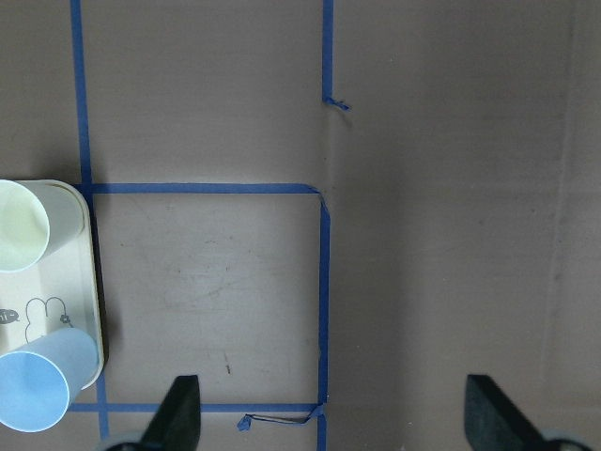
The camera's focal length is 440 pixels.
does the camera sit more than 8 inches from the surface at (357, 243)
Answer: yes
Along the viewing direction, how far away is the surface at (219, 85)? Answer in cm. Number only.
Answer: 42.4
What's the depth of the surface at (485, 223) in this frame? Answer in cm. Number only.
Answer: 44.8
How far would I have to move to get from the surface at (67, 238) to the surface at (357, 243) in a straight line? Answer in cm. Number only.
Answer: 28.0
